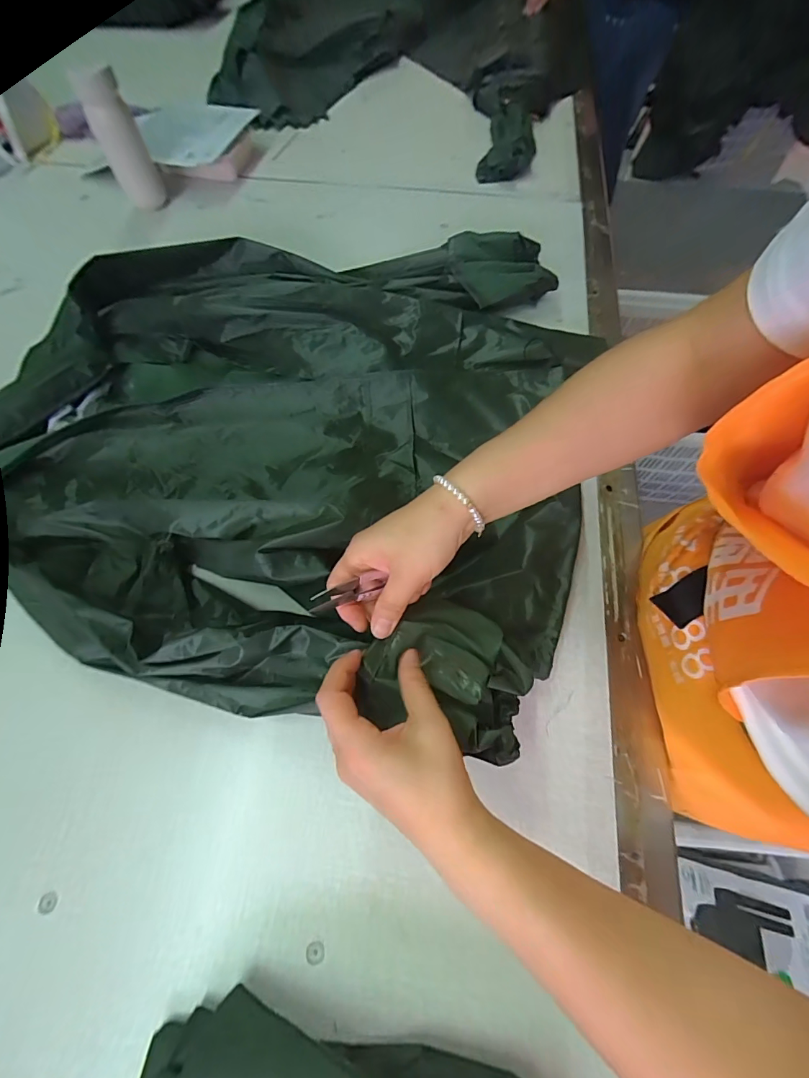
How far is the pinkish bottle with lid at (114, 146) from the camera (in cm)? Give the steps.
Endpoints: (86, 68), (153, 211)
Physical span ≈ 26.2 cm
Span in pixels = √((153 - 86)² + (211 - 68)²) = 158 px
Focal length ≈ 420 px
Depth = focal length × physical span / span in pixels = 420 × 26.2 / 158 = 69.6 cm
